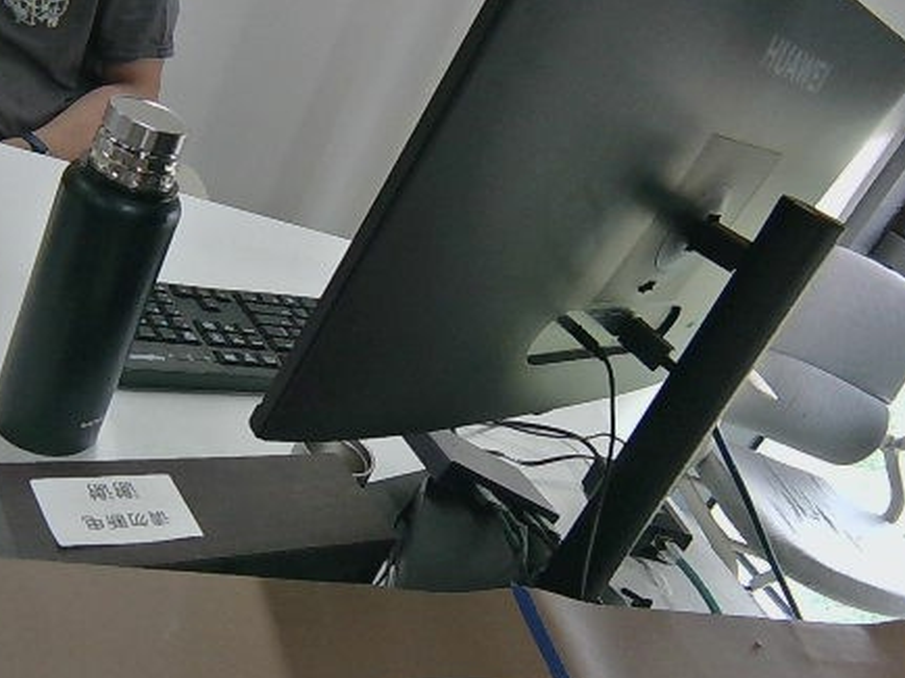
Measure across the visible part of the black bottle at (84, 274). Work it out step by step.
Real span ≈ 6.6 cm
Endpoints: (35, 258), (146, 295)
Span in the image = √((146 - 35)² + (295 - 258)²) = 117 px
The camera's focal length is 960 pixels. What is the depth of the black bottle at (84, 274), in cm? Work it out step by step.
Distance = focal length × real span / span in the image = 960 × 6.6 / 117 = 54.2 cm
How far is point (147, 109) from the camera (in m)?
0.550
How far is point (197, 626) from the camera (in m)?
0.405
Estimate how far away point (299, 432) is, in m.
0.497
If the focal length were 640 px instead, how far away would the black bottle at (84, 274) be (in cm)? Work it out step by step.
Distance = focal length × real span / span in the image = 640 × 6.6 / 117 = 36.1 cm
